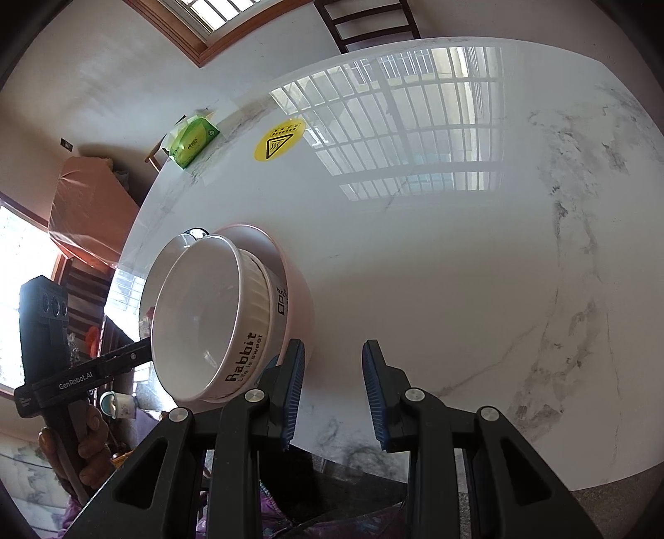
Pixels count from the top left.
1. I'm wondering how far the surface at (517, 140) is from the surface at (382, 483). Roughly is fine. Answer in a sentence.
I'd say 44 cm.
2. I'm wondering how far the surface at (420, 372) is from the surface at (244, 169). Roughly is fine. Answer in a sentence.
I'd say 38 cm.
3. I'm wondering how far the surface at (136, 197) is from the surface at (236, 365). Roughly is fine. Answer in a sentence.
I'd say 304 cm.
4. From where the camera stands, is the surface at (244, 169) or the surface at (136, 197) closer? Tell me briefly.
Looks like the surface at (244, 169).
5. Which is at a greater distance from the camera, the surface at (207, 83) or the surface at (382, 483)? Answer in a sentence.
I think the surface at (207, 83).
6. Give the depth of the surface at (517, 140) relative to the camera. Roughly is fine. Answer in a sentence.
That's 18 cm.
